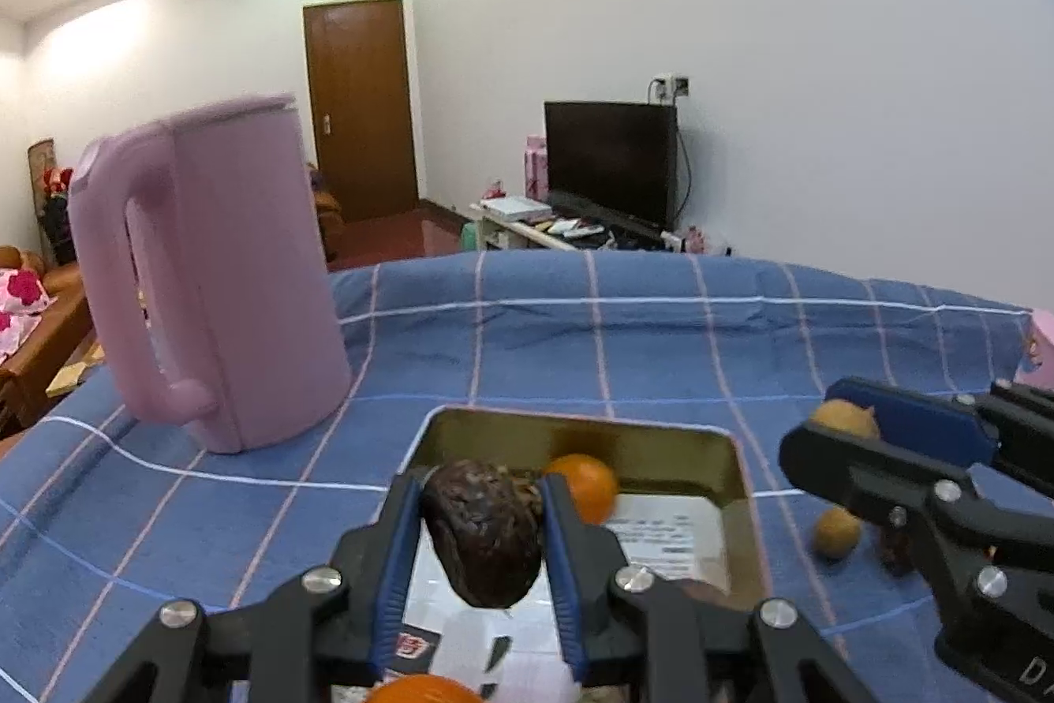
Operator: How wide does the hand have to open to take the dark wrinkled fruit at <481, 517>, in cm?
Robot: Width-wise, the dark wrinkled fruit at <481, 517> comes in at 2.5 cm.
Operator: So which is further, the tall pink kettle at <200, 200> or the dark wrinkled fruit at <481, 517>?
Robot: Of the tall pink kettle at <200, 200> and the dark wrinkled fruit at <481, 517>, the more distant from the viewpoint is the tall pink kettle.
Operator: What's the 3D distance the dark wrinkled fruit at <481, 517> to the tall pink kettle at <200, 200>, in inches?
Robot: The 3D distance between the dark wrinkled fruit at <481, 517> and the tall pink kettle at <200, 200> comes to 8.9 in.
